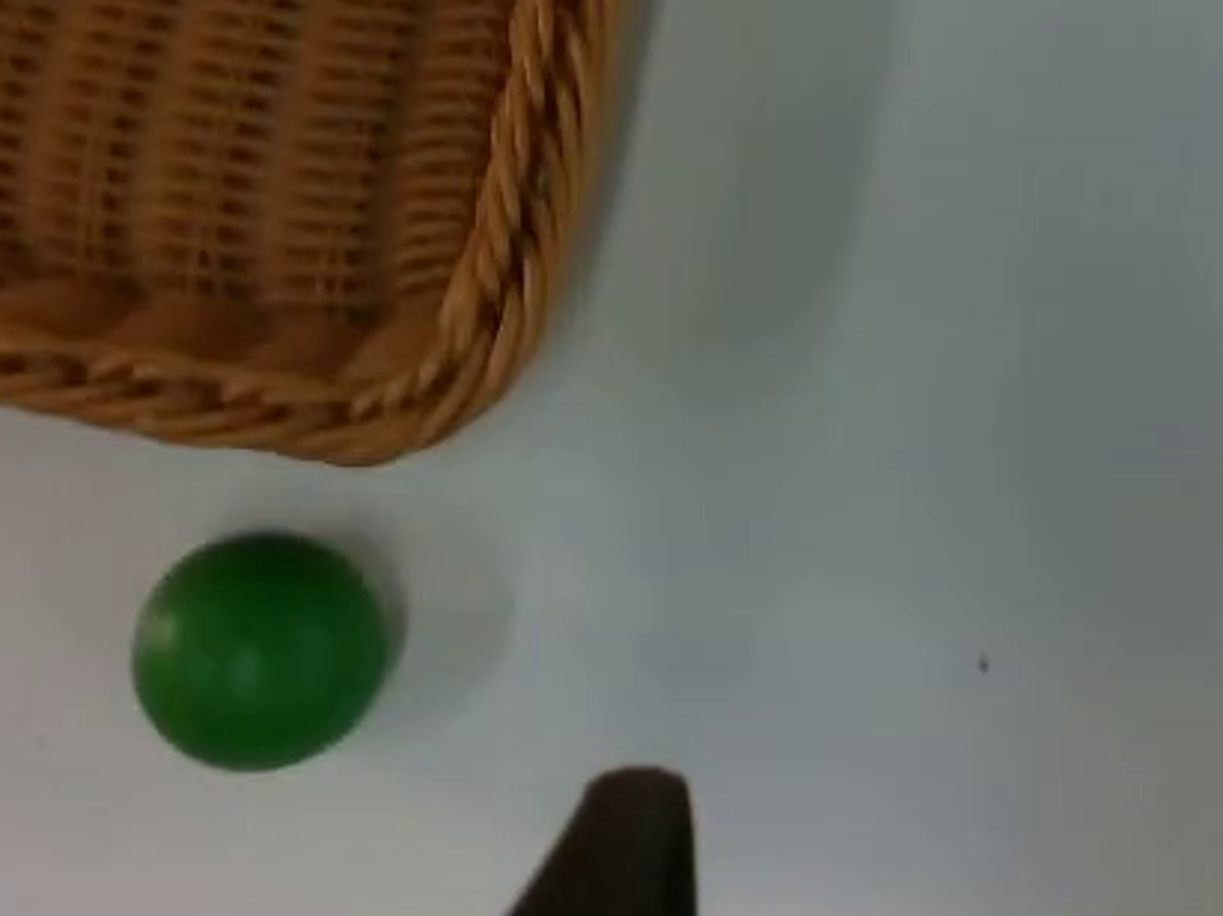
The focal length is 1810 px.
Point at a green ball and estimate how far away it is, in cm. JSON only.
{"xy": [263, 629], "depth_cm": 32.3}
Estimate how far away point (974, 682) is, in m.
0.35
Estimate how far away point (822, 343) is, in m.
0.36
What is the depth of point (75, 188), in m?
0.36
